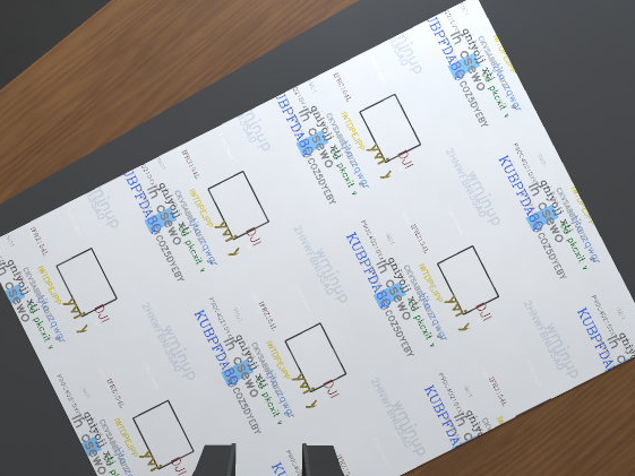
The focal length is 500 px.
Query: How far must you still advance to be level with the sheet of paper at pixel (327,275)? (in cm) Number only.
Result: 13.2
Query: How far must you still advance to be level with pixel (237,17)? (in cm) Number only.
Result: 13.6
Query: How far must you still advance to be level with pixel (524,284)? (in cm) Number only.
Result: 12.9
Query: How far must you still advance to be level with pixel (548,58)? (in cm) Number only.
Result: 13.0
